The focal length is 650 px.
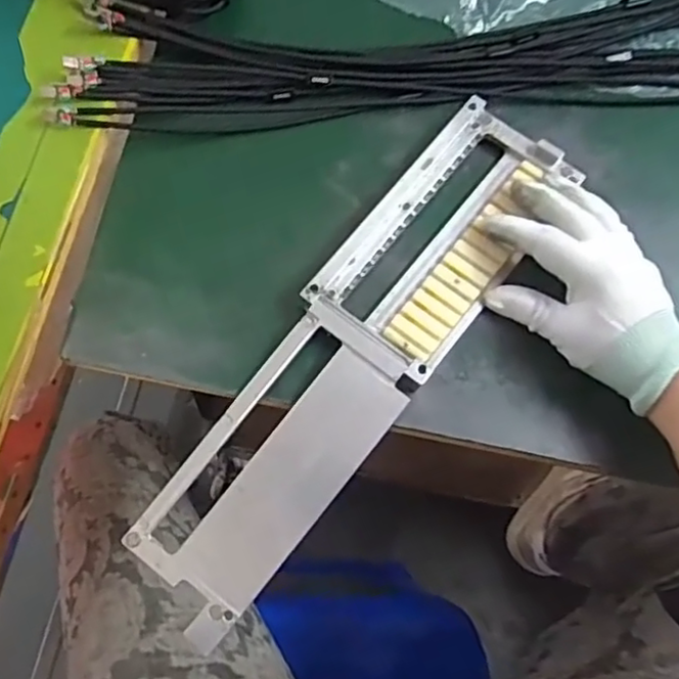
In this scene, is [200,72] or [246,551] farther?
[200,72]

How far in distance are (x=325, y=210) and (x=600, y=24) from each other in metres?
0.27

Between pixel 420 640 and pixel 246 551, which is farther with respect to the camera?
pixel 420 640

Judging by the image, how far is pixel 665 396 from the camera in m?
0.42

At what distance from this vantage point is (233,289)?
1.455 ft

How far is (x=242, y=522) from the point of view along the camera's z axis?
400 millimetres

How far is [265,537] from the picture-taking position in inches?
15.72

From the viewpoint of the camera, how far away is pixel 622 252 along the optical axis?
44.2 centimetres

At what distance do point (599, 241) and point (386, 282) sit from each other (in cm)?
13.3

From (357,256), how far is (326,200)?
54mm

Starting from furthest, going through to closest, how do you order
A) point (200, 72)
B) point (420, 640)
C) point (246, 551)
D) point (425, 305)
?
point (420, 640), point (200, 72), point (425, 305), point (246, 551)

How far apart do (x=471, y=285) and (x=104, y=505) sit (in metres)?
0.37

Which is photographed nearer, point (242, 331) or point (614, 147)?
point (242, 331)

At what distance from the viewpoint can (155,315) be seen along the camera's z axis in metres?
0.43

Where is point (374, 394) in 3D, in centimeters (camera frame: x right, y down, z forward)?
(2.0, 3.6, 42.0)

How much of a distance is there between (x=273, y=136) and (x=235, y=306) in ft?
0.46

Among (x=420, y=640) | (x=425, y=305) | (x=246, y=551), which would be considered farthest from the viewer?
(x=420, y=640)

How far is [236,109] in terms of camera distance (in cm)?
49.1

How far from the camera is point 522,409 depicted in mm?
442

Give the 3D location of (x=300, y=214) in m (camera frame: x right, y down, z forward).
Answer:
(-0.031, -0.088, 0.472)

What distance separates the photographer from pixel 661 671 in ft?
1.42

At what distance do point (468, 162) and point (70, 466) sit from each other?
44.7 centimetres

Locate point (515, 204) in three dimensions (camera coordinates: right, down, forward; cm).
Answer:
(11.7, -9.1, 47.8)
